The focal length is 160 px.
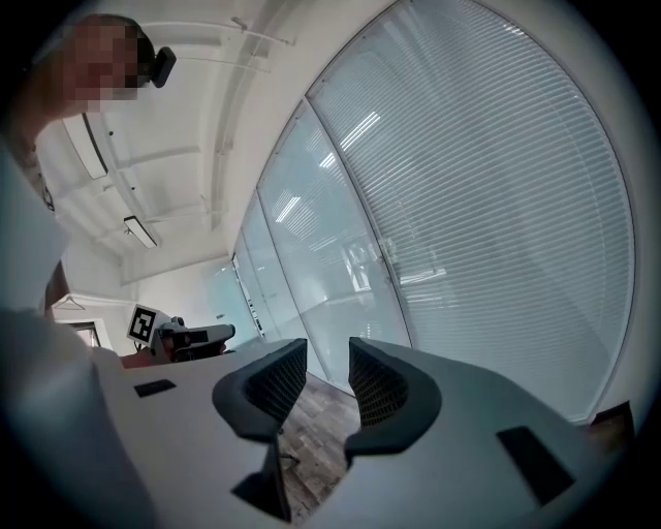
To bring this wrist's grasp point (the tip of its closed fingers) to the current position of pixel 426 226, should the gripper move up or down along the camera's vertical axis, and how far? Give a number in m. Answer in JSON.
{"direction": "up", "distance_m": 0.198}

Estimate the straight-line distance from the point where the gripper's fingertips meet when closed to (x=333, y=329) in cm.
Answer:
122.2

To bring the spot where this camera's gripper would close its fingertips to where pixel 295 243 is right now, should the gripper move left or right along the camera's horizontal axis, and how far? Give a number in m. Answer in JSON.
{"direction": "left", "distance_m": 0.272}

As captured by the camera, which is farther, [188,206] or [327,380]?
[188,206]

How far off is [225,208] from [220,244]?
1.317 m

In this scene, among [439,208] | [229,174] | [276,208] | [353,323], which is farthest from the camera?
[229,174]

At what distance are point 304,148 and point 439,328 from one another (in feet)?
4.444

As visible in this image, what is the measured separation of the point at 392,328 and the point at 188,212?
4.198 m

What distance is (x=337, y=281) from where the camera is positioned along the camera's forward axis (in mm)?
1038

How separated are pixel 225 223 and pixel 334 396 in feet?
13.745

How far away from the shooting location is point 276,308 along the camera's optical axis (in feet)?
6.902

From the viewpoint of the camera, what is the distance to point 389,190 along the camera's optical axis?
0.652m

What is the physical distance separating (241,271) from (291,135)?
314.2cm

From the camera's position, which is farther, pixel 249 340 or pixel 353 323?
pixel 249 340

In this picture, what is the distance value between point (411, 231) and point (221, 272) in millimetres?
4550

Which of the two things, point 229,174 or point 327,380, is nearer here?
point 327,380

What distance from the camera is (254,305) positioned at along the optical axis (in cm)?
317.8

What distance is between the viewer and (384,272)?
74.2 centimetres

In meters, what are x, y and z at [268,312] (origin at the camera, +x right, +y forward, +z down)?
(-1.047, 2.506, 0.884)

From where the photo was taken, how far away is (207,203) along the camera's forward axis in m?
2.720

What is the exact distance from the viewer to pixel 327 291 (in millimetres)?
1140

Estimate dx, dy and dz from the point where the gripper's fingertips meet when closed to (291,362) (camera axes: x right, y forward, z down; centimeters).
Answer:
(-1.6, -2.1, 1.0)

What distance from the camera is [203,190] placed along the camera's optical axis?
237.4 cm

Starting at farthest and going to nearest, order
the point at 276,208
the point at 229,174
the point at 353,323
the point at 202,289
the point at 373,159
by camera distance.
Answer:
the point at 202,289, the point at 229,174, the point at 276,208, the point at 353,323, the point at 373,159

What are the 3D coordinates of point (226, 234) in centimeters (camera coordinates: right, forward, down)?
(-268.1, 362.9, -71.7)

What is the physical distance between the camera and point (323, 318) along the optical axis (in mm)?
1274

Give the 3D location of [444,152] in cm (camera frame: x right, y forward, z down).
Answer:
(44.1, 43.8, -41.5)
